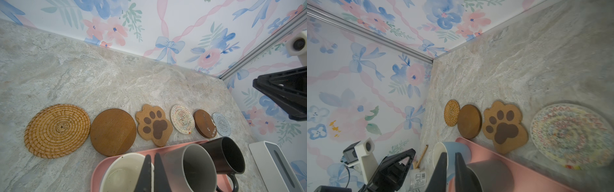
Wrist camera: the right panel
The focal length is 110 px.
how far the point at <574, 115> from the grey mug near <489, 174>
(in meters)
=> 0.183m.
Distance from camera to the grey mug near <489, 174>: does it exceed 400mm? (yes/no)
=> No.
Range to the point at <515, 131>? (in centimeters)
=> 27.8cm.
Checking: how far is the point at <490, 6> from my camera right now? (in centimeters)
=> 33.6cm.
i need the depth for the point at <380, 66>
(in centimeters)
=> 59.0cm.
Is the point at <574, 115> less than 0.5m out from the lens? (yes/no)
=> Yes.
